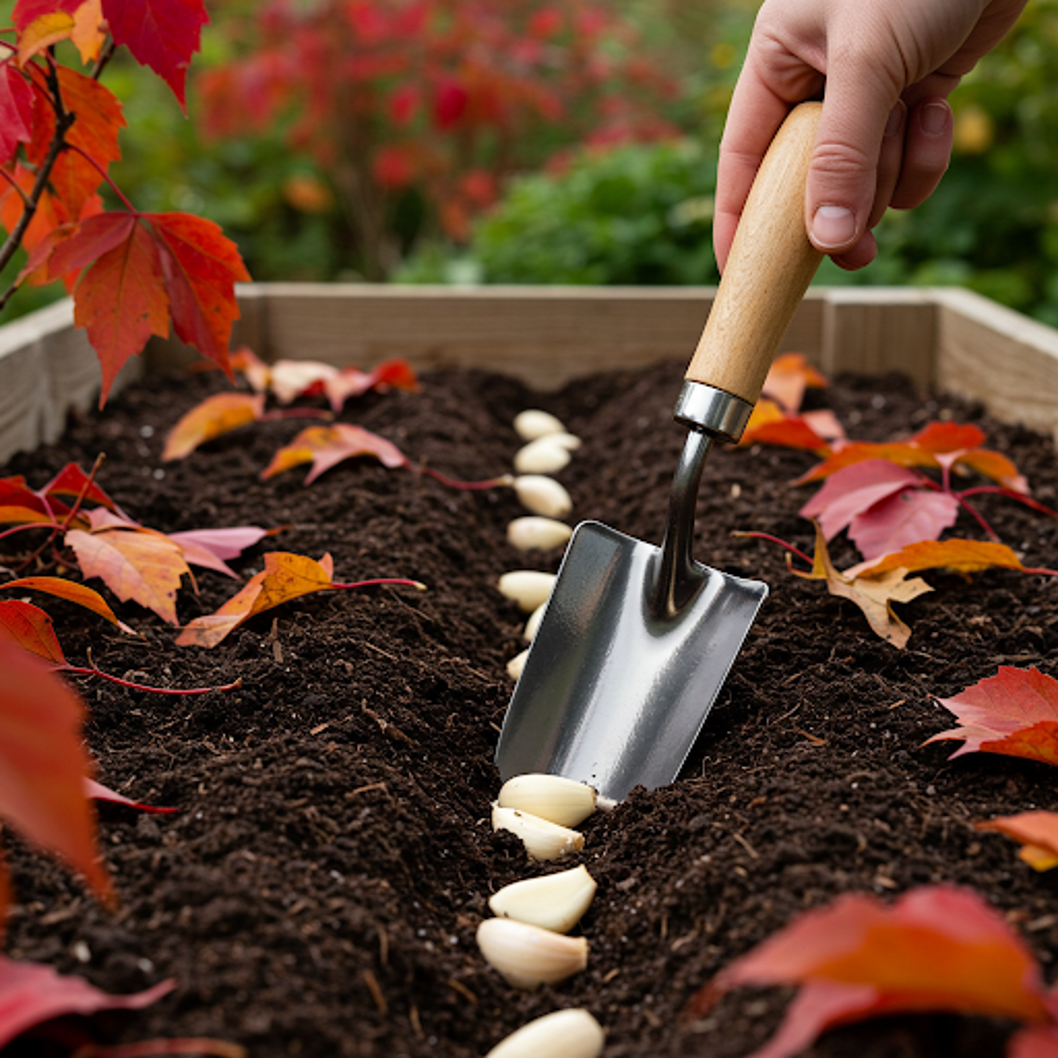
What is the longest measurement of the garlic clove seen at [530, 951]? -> 1.3 inches.
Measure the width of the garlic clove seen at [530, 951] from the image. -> 0.7 inches wide.
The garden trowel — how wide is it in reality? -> I'd estimate 2.6 inches.
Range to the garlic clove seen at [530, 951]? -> Maybe 19.1 inches.
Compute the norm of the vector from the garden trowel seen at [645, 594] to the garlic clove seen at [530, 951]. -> About 6.3 inches.
